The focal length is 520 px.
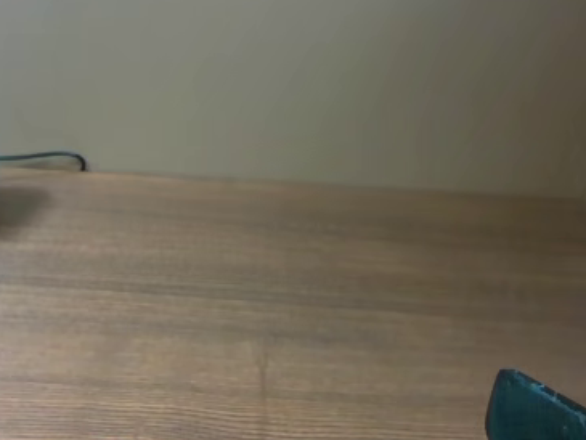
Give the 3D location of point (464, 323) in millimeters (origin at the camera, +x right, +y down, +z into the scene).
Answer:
(137, 83, 439)

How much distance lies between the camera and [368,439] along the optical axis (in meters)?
0.32

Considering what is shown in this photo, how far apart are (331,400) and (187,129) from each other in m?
0.37

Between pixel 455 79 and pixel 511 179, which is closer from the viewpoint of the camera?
pixel 455 79

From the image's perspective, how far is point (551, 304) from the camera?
0.48 metres

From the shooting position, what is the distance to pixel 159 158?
61.0 centimetres

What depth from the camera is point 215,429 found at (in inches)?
12.06

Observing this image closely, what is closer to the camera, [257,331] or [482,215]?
[257,331]

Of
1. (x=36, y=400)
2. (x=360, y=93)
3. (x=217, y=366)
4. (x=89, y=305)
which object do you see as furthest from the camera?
(x=360, y=93)

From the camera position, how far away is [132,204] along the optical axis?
54.0 centimetres

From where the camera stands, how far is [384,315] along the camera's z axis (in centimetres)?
43.1

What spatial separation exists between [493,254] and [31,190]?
491mm

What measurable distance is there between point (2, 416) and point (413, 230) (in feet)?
1.39

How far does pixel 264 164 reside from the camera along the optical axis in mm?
635

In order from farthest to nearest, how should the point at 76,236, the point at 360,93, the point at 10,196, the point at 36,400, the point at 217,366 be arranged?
the point at 360,93 → the point at 10,196 → the point at 76,236 → the point at 217,366 → the point at 36,400

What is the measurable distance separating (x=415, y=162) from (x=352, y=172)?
7.9cm

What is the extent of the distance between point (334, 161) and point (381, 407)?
0.36 metres

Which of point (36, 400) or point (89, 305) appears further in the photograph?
point (89, 305)

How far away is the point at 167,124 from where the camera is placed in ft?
1.94

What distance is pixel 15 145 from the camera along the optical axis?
575 mm

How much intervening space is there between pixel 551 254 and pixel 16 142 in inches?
23.65

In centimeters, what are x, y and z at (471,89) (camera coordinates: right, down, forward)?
(20.7, -15.4, 62.8)

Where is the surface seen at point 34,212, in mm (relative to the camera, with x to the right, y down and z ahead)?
(-260, -7, 498)
